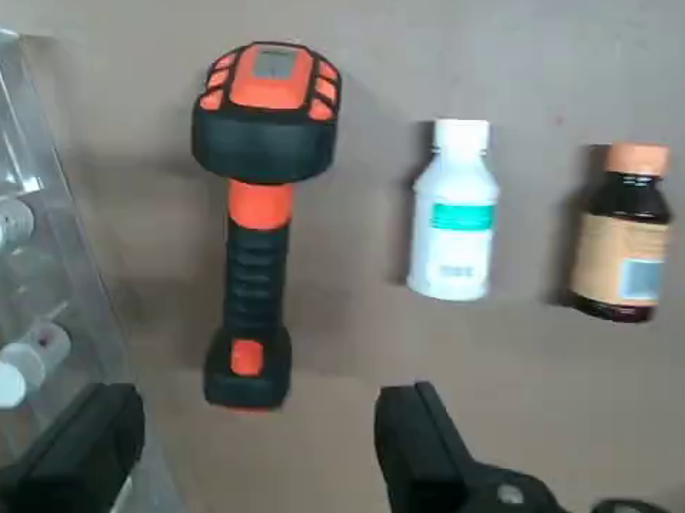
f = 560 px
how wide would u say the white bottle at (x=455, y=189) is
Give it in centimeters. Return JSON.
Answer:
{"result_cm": 4.2}
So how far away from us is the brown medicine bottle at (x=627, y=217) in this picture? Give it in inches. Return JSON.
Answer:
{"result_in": 11.9}
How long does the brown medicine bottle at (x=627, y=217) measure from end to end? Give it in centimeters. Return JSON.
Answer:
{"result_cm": 9.7}
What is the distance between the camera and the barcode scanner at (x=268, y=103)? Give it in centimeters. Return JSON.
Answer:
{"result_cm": 25.0}
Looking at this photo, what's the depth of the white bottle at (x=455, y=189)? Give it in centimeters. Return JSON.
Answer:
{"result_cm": 29.8}
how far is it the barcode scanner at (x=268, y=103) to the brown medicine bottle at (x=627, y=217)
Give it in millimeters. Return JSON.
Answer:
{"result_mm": 207}
